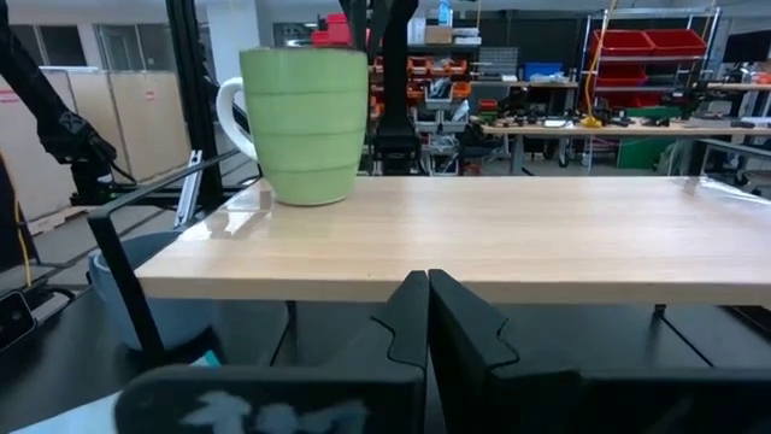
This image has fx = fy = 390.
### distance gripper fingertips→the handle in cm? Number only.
26.6

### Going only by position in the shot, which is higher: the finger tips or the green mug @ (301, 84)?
the green mug @ (301, 84)

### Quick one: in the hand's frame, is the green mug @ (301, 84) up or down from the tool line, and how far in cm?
4.8 up

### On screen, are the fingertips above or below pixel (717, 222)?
below

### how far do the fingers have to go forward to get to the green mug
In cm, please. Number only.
16.8

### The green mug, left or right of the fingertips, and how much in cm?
6.5 to the left

